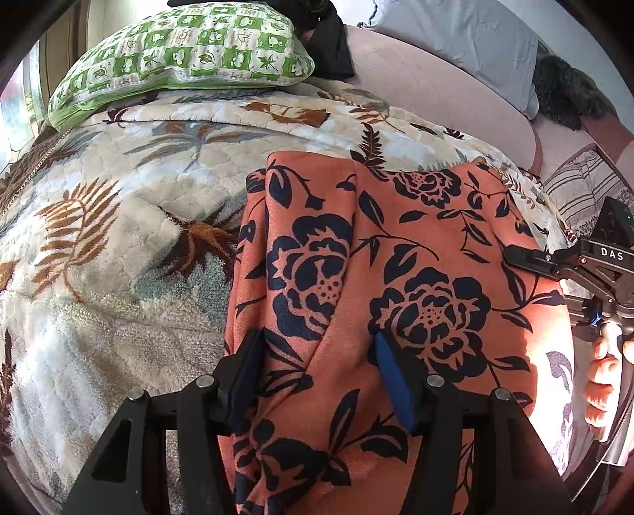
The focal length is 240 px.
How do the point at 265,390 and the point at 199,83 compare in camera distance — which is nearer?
the point at 265,390

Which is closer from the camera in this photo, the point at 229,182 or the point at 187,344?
the point at 187,344

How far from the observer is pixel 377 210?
0.483 feet

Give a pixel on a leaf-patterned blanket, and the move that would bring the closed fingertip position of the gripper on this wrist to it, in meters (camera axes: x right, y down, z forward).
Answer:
(118, 237), offset (-0.148, -0.061, 0.006)

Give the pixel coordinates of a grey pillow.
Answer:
(468, 35)

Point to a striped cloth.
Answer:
(583, 190)

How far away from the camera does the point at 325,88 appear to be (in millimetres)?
375

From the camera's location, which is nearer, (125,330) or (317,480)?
(317,480)

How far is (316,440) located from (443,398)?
49 millimetres

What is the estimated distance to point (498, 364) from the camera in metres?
0.101

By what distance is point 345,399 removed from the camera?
87 mm

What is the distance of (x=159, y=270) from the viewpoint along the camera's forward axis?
5.28 inches

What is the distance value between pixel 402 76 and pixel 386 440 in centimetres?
58.6

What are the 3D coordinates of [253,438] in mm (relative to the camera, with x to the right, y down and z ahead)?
(-25, 65, 77)

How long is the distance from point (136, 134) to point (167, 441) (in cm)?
34.9

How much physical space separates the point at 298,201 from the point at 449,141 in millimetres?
470

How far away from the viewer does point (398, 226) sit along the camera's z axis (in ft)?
0.477

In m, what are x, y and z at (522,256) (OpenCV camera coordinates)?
(0.158, -0.012, 0.136)

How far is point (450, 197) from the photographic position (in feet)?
0.570

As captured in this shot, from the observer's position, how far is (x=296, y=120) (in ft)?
0.869

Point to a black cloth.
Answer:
[328,43]
